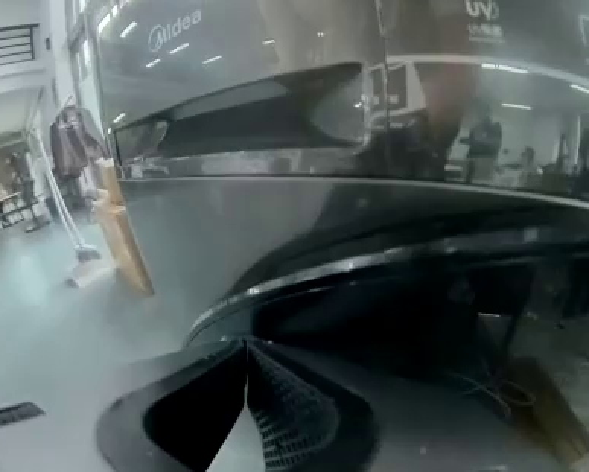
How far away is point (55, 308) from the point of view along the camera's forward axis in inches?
33.05

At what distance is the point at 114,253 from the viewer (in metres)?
1.074

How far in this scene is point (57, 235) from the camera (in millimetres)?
1632

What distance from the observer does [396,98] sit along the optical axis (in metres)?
0.107

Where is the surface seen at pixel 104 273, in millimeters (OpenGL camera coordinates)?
(-1190, -260, -1149)

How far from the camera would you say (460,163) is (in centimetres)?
10.3

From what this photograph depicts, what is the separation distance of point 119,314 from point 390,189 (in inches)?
49.11

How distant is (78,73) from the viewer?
77.82 inches

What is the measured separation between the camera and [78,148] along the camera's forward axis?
1.815 m

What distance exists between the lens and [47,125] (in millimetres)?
1869

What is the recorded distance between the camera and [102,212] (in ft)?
3.065

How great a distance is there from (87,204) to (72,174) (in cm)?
50.2

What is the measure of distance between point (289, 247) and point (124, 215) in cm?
105.8

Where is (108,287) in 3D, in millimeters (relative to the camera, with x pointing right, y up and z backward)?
(-1050, -316, -1048)

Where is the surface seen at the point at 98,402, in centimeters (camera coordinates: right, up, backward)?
(-64.5, -60.7, -52.4)

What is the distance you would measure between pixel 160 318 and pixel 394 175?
110.2 cm

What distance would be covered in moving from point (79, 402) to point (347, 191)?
1.055 m

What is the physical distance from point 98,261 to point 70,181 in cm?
204.8
